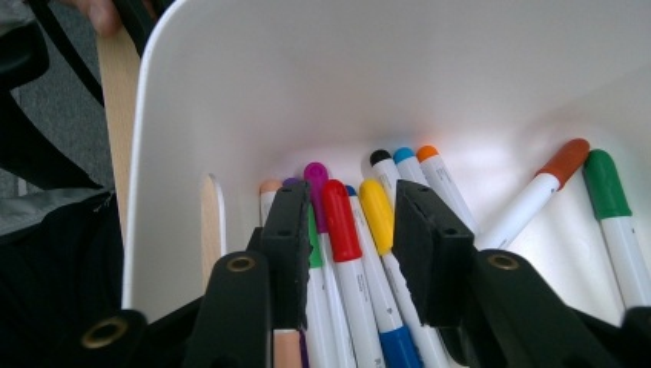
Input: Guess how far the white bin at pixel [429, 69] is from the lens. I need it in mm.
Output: 151
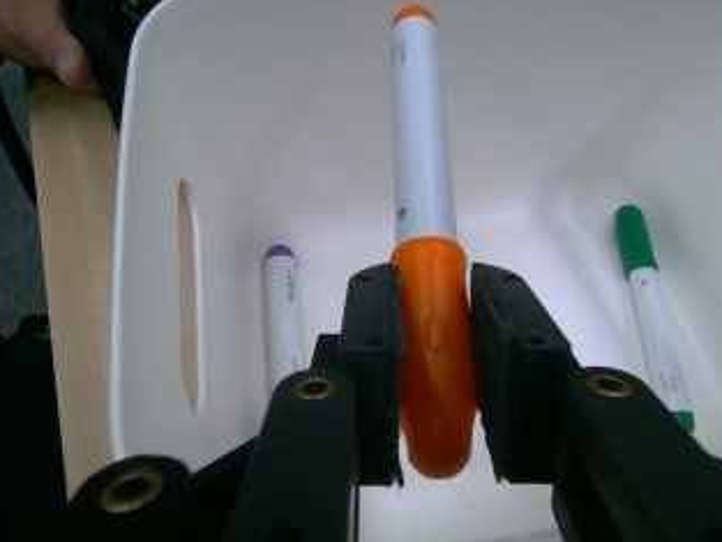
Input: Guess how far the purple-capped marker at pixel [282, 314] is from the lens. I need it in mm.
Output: 248
